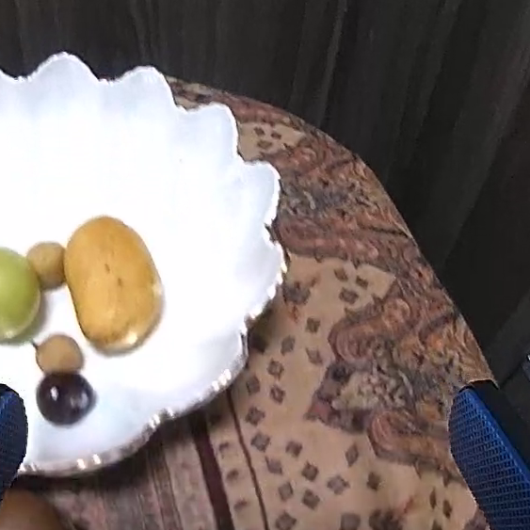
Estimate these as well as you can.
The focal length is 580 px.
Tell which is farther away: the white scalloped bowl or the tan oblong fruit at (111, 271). white scalloped bowl
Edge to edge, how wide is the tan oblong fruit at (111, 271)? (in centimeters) 4.6
